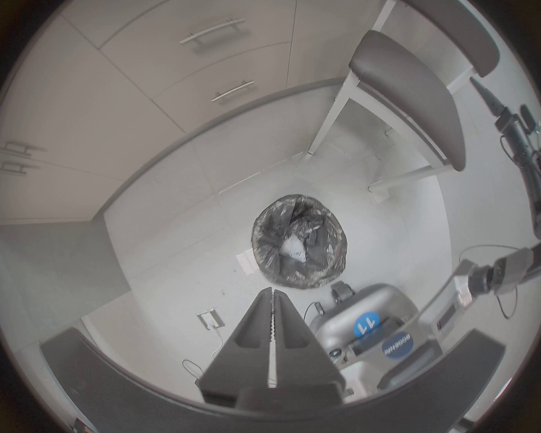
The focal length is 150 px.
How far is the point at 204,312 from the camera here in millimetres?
616

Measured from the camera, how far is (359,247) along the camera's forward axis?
0.611 meters

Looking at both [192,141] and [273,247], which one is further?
[192,141]

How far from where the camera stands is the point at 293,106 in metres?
0.599

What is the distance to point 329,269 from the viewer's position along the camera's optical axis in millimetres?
358

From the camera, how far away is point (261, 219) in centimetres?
36.3

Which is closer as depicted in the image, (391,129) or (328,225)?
(328,225)

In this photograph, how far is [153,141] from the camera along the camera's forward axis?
41.7cm

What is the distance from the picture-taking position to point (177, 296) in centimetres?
61.5

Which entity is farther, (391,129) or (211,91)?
(391,129)

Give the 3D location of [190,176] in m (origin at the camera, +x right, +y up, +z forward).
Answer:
(-0.365, 0.188, 0.607)

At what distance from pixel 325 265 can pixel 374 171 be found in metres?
0.569

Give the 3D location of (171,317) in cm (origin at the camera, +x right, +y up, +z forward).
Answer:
(-55.7, -56.6, 61.7)

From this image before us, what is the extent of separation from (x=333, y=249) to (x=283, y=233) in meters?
0.144

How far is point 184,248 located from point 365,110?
46.49 inches

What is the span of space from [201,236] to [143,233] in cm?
36.4

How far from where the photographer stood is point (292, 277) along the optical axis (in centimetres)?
36.7

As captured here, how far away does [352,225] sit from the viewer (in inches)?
24.00

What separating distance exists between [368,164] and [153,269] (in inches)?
48.13

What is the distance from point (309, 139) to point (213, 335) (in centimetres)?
110.8

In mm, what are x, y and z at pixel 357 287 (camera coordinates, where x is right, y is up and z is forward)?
(438, -351, 612)
